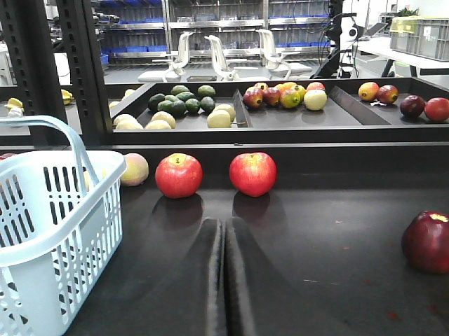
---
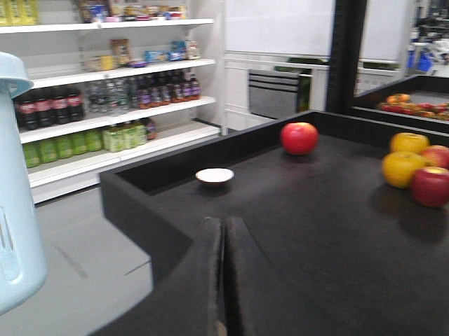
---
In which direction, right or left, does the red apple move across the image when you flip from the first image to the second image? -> right
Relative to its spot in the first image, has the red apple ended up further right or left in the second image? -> right
